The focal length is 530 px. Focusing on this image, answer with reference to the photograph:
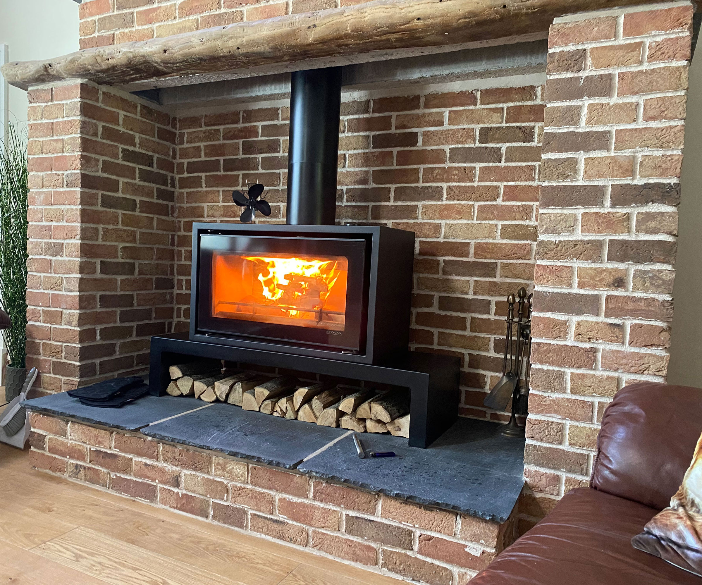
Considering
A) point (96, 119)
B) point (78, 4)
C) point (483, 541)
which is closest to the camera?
point (483, 541)

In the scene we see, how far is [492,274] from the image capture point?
233 cm

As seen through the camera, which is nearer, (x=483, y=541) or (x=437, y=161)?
(x=483, y=541)

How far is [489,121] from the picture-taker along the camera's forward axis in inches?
91.7

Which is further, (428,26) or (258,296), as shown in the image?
(258,296)

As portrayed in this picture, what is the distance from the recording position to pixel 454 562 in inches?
63.6

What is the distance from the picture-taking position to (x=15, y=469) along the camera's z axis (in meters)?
2.40

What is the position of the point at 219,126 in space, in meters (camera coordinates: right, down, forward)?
(-0.73, -0.92, 2.97)

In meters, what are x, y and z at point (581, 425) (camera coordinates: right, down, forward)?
(0.73, 0.42, 1.68)

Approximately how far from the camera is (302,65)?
2.23 meters

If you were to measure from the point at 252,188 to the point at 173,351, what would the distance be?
2.84 feet

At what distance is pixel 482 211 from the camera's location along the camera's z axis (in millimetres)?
2346

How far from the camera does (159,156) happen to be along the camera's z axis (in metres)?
3.01

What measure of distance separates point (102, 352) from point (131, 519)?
1024mm

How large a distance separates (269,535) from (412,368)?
31.1 inches

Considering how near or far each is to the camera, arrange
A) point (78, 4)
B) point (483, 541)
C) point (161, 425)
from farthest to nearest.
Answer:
point (78, 4), point (161, 425), point (483, 541)

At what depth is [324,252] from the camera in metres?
2.17

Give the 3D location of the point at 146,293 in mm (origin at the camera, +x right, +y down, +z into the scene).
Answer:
(-1138, 6, 2971)

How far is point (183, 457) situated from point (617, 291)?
1641 mm

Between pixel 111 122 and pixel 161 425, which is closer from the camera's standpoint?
pixel 161 425

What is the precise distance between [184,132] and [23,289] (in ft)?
4.12

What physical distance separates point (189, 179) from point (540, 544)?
2.63 m

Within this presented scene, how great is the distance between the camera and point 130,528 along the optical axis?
76.1 inches
